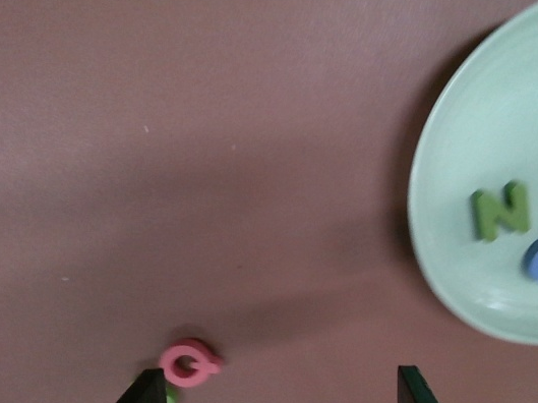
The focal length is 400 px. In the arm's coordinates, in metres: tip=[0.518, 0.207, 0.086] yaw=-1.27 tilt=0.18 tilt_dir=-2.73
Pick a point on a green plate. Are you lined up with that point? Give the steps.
Green plate: at (534, 109)
Spot straight below the gripper: (285, 283)
Gap right in the picture: about 0.144 m
Gap up in the picture: about 0.105 m
Picture right, in the arm's axes = (cos(yaw), sin(yaw)) = (cos(-1.27), sin(-1.27)) = (0.296, -0.955)
Picture up, in the arm's axes = (-sin(yaw), cos(yaw)) = (0.955, 0.296)
Move = gap right * picture right + gap up * picture up = 0.144 * (0.296, -0.955) + 0.105 * (0.955, 0.296) = (0.143, -0.106) m
Target = tip + move = (0.518, 0.207) + (0.143, -0.106) = (0.661, 0.101) m
Distance to move = sqrt(0.143^2 + (-0.106)^2) = 0.178 m
Lined up (within 0.02 m)? 0.178 >= 0.02, so no
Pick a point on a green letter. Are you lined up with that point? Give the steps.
Green letter: at (491, 213)
Spot straight below the gripper: (285, 283)
Gap right in the picture: about 0.123 m
Gap up in the picture: about 0.047 m
Picture right, in the arm's axes = (cos(yaw), sin(yaw)) = (cos(-1.27), sin(-1.27)) = (0.296, -0.955)
Picture up, in the arm's axes = (-sin(yaw), cos(yaw)) = (0.955, 0.296)
Move = gap right * picture right + gap up * picture up = 0.123 * (0.296, -0.955) + 0.047 * (0.955, 0.296) = (0.081, -0.104) m
Target = tip + move = (0.518, 0.207) + (0.081, -0.104) = (0.599, 0.103) m
Distance to move = sqrt(0.081^2 + (-0.104)^2) = 0.132 m
Lined up (within 0.02 m)? 0.132 >= 0.02, so no
